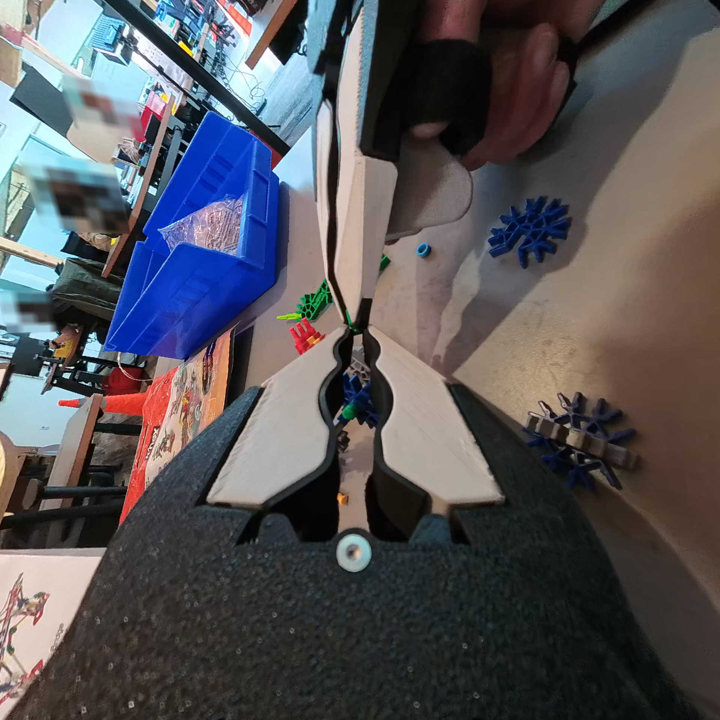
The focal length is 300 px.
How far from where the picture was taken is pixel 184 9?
191.49 inches

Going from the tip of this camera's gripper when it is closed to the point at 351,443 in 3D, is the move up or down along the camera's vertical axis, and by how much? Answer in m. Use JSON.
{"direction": "down", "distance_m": 0.073}

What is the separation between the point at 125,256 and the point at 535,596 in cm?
279.7

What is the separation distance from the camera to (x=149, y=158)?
194.0 centimetres

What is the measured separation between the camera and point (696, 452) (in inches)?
4.06

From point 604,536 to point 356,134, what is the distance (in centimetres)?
17.0

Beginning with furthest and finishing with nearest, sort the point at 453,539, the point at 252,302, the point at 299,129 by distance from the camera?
1. the point at 299,129
2. the point at 252,302
3. the point at 453,539

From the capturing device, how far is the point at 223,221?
15.14 inches

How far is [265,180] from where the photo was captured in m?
0.369

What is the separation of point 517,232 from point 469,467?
0.144 m

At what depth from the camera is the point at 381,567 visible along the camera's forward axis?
0.163ft

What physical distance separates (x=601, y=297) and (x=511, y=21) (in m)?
0.121

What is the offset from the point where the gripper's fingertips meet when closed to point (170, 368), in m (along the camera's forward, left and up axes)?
(0.397, 0.345, -0.031)

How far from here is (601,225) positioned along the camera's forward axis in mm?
141

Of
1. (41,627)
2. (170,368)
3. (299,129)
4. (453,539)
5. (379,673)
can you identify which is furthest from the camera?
(299,129)

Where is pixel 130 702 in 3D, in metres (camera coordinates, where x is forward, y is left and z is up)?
(0.037, 0.028, -0.042)

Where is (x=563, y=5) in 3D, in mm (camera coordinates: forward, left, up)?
(122, -82, 143)

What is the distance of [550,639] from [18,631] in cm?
22.9

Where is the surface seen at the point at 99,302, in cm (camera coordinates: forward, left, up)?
(294.0, 253.1, 55.6)

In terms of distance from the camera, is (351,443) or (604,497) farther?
(351,443)

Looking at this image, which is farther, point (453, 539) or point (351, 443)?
point (351, 443)

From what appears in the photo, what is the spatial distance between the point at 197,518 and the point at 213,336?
429mm

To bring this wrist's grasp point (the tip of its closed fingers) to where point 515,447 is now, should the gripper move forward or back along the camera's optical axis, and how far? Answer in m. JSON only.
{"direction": "back", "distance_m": 0.077}

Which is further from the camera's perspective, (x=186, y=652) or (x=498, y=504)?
(x=498, y=504)

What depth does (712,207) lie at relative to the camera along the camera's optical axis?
11.7 cm

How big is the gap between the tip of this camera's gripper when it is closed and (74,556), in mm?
188

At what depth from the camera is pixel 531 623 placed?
0.043 meters
